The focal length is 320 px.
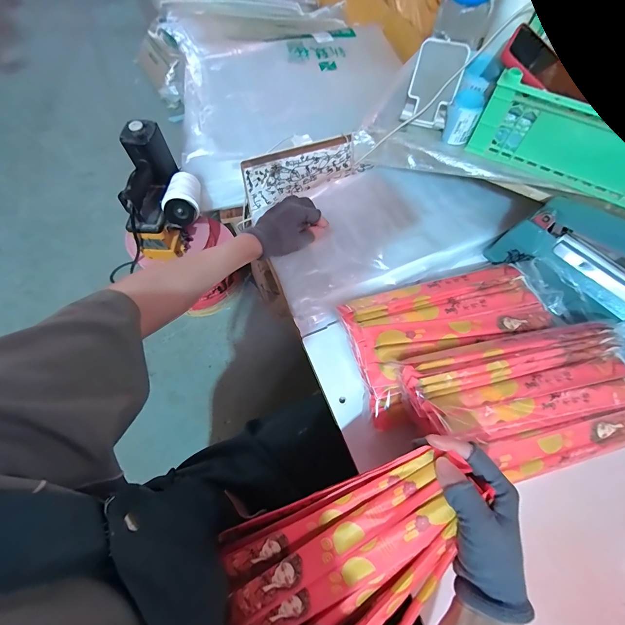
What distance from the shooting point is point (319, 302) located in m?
0.480

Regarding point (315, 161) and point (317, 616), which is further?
point (315, 161)

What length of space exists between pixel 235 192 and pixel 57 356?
0.586 metres

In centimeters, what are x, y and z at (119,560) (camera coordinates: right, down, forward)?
(-11.1, 14.3, 18.6)

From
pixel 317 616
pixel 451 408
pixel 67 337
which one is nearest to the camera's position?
pixel 67 337

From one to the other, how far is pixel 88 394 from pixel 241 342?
2.381ft

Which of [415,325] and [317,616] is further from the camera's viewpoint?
[415,325]

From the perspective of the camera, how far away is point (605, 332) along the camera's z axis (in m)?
0.400

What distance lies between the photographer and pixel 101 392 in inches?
10.41

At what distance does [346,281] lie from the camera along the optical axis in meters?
0.490

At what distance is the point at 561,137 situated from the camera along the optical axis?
1.428 ft

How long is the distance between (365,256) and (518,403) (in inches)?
11.10

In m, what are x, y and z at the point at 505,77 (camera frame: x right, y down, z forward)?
(0.239, -0.290, 0.397)

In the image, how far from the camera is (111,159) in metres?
1.276

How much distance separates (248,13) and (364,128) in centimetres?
100.8

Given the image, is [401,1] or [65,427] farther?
[401,1]

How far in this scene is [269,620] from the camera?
0.293m

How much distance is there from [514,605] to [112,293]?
1.431 feet

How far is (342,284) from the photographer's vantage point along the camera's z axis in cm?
48.8

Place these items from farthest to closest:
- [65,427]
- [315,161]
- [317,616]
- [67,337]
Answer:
[315,161], [317,616], [67,337], [65,427]

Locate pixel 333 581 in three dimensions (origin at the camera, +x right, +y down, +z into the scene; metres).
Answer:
(0.019, 0.241, 0.289)

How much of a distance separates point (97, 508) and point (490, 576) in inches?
11.22

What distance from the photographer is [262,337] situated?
971mm
